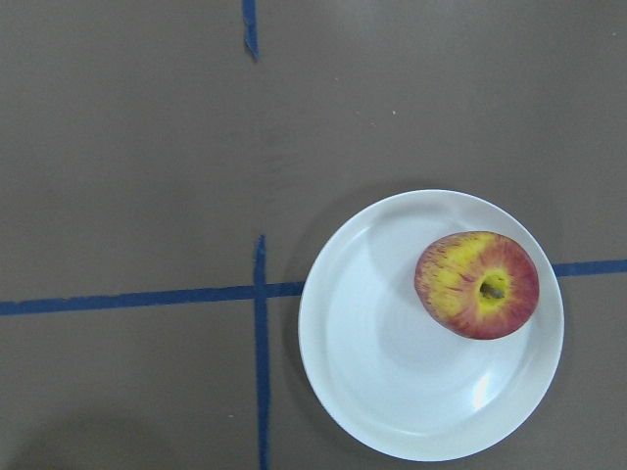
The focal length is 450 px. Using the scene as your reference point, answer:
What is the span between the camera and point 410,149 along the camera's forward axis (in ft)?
1.114

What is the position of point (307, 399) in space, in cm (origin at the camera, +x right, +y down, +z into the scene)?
(-0.5, 11.7, 32.6)

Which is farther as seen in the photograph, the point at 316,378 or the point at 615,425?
the point at 615,425

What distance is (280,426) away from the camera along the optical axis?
32.3cm

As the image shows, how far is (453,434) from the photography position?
12.63 inches

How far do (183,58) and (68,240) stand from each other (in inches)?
6.11

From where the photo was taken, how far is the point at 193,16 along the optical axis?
1.099 feet

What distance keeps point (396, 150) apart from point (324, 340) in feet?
0.487

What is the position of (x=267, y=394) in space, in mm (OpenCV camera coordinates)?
(-32, 112, 324)

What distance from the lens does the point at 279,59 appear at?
0.338 metres

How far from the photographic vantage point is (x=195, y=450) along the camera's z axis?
31.9cm

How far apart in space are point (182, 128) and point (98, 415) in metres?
0.211

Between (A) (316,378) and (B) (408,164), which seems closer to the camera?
(A) (316,378)

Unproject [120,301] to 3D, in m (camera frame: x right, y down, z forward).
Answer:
(-0.137, 0.045, 0.322)

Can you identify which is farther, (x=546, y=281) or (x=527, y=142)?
(x=527, y=142)

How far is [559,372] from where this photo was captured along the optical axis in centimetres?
34.0

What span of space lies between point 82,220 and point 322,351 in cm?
19.3

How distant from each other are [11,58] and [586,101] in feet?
1.408

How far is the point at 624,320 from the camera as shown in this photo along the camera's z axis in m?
0.345

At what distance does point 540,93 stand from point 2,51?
15.70 inches

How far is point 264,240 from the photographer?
330 millimetres
